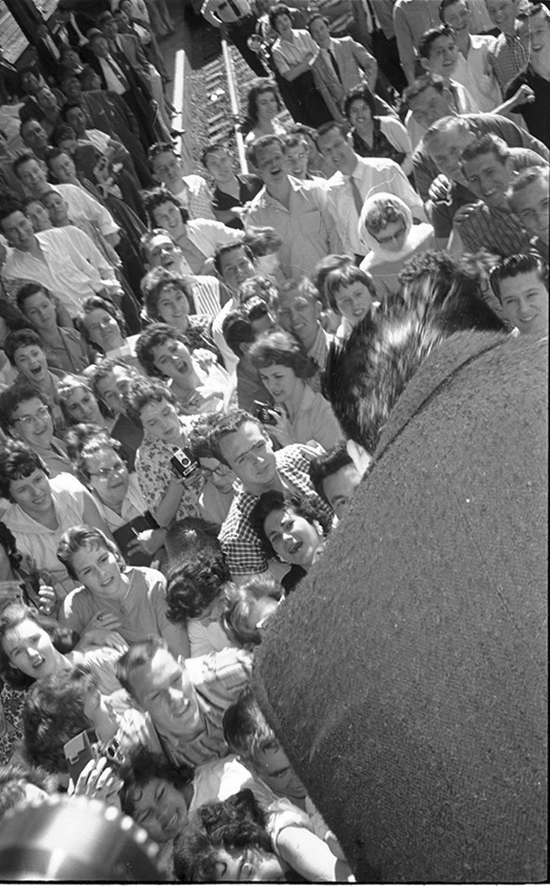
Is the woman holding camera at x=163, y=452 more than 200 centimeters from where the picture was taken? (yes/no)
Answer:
yes
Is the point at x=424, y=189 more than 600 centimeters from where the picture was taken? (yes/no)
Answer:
no
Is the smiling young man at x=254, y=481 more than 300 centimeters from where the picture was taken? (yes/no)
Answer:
yes
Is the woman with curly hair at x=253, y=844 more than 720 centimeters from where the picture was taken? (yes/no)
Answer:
no
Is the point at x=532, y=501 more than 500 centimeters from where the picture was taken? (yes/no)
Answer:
no
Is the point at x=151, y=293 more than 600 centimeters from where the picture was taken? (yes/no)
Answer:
no
